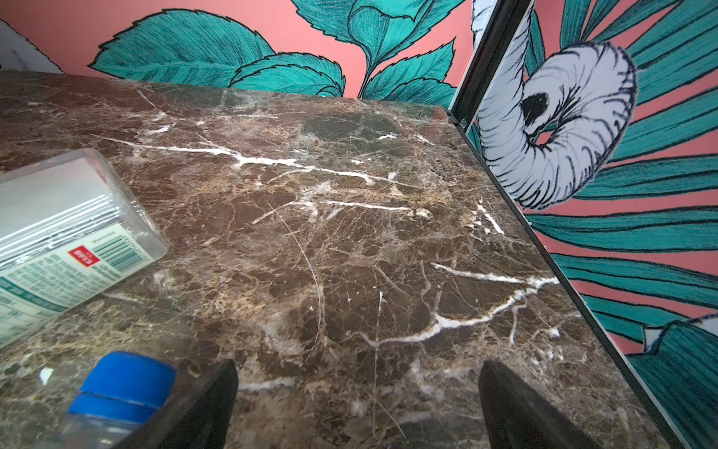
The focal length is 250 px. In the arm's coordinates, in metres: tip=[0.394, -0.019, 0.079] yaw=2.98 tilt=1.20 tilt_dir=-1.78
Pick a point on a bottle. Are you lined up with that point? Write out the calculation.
Bottle: pixel (128, 384)
Where the gripper would land if lowered straight down: (337, 408)
Error right in the image ≈ -0.090 m
Error up in the image ≈ 0.000 m
Image right, in the arm's axes = (cos(yaw), sin(yaw)) = (cos(2.98), sin(2.98)) = (-0.987, 0.161)
Image up, in the arm's axes = (-sin(yaw), cos(yaw)) = (-0.161, -0.987)
Move = error right · image right + error up · image up = -0.090 · (-0.987, 0.161) + 0.000 · (-0.161, -0.987) = (0.089, -0.014) m
Goal = tip + move = (0.394, -0.019) + (0.089, -0.014) = (0.483, -0.033) m
Distance to move = √(0.089² + (-0.014)²) = 0.090 m
Lined up (within 0.02 m)? 0.090 ≥ 0.02, so no
